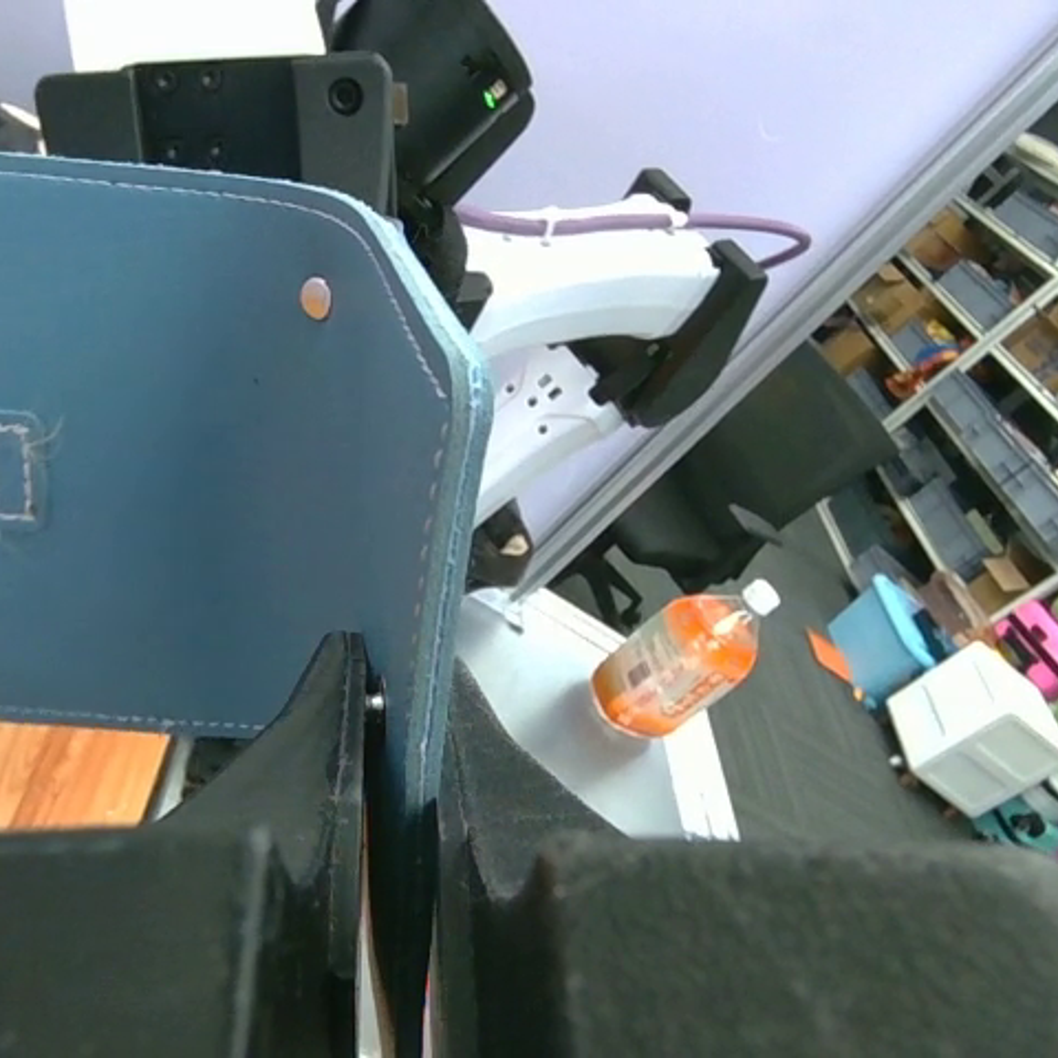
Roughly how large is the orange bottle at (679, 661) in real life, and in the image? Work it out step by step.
Physical span ≈ 20.9 cm
Opposite edges: (604, 720), (774, 589)
Apparent span = √((774 - 604)² + (720 - 589)²) = 215 px
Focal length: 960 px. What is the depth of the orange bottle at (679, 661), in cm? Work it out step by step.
Depth = focal length × physical span / apparent span = 960 × 20.9 / 215 = 93.3 cm
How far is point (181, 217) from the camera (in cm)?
14.4
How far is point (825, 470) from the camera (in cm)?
247.3
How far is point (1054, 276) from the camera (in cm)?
467.3
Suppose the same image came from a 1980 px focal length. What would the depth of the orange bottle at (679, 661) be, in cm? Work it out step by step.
Depth = focal length × physical span / apparent span = 1980 × 20.9 / 215 = 192.5 cm
